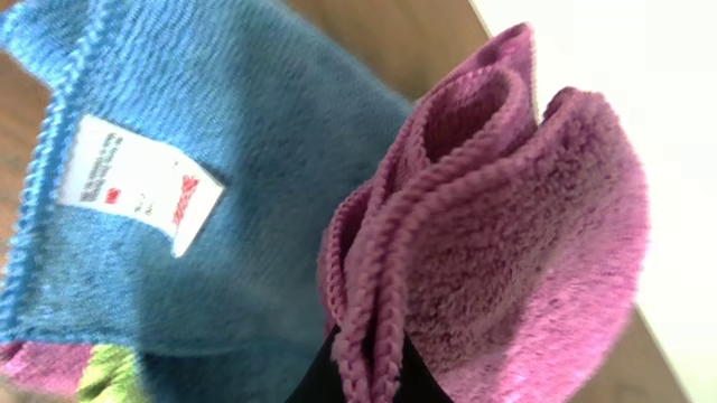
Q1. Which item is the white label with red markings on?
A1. The white label is on the blue cloth.

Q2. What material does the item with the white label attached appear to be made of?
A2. It appears to be made of a soft, fuzzy fabric resembling terry cloth or microfibre.

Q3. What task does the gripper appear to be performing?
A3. Picking up a pink cloth

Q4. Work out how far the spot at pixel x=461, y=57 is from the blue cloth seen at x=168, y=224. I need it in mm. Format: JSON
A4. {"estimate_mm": 234}

